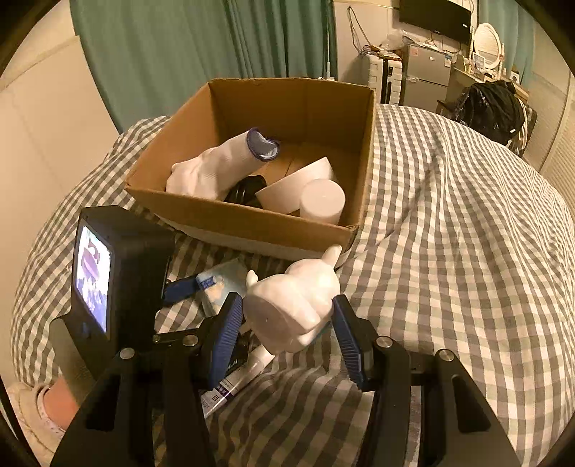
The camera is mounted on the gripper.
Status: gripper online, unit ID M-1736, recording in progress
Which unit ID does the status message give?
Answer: M-1736
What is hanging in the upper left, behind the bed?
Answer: A green curtain
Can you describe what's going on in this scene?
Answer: A black gripper is holding a rounded white object above a bed with a black-and-white checked cover. An open cardboard box with several mostly white items inside sits on the bed. Behind it are a green curtain, a suitcase and a chair with something black draped over it.
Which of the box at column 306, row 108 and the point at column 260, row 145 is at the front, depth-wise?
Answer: The box at column 306, row 108 and the point at column 260, row 145 differ in depth, and the closer of them is the point at column 260, row 145.
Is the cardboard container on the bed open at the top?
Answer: Yes, it's open.
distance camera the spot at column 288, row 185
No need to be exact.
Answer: The spot at column 288, row 185 appears at a camera distance of 18 cm.
